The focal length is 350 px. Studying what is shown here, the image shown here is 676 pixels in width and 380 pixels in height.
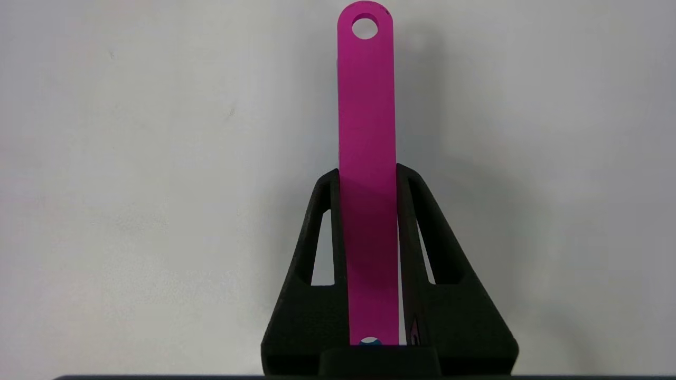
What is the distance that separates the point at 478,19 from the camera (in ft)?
0.50

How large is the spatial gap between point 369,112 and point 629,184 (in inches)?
4.65

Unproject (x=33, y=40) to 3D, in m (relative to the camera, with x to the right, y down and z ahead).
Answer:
(-0.141, -0.071, 0.157)

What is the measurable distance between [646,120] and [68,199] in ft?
0.84

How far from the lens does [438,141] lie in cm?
14.9

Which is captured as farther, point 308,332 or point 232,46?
point 232,46

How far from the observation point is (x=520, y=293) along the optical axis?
0.470 feet

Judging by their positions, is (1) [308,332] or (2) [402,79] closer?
(1) [308,332]

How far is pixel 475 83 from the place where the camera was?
0.15 metres

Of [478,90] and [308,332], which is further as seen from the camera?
[478,90]

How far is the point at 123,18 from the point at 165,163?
0.07 metres

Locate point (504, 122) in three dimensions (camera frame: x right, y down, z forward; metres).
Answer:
(0.071, -0.031, 0.148)

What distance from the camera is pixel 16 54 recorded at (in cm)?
15.7

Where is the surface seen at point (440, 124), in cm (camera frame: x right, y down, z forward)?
(4.3, -3.0, 14.9)

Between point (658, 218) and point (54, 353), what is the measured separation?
0.865 ft

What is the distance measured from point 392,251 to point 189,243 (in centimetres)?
8.7

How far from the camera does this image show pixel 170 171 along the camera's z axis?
151 millimetres

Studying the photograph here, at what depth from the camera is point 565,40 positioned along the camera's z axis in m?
0.15

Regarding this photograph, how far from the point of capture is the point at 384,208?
12.3 cm

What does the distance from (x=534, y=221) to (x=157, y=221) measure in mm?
162

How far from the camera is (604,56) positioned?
14.9 cm
